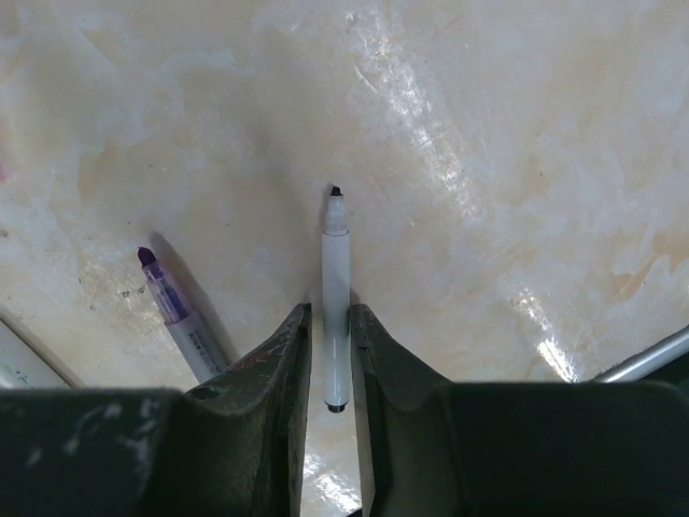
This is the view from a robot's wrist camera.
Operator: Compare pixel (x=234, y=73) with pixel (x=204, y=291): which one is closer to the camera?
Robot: pixel (x=234, y=73)
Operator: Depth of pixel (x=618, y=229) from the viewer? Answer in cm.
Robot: 15.2
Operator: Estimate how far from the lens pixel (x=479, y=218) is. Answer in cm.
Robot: 14.4
